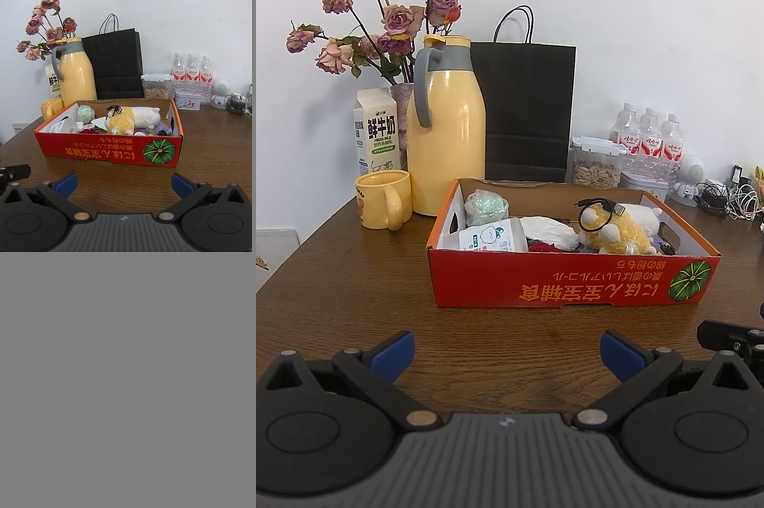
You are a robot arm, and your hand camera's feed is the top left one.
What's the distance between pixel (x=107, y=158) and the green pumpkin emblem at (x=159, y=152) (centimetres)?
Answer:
10.2 centimetres
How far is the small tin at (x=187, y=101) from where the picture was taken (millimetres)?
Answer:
520 millimetres
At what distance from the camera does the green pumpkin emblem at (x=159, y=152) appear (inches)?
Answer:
9.8 inches
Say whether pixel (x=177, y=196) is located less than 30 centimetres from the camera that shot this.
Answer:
Yes
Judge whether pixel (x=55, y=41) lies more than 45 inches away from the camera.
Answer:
No
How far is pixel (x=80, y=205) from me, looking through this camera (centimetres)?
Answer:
19.8 centimetres
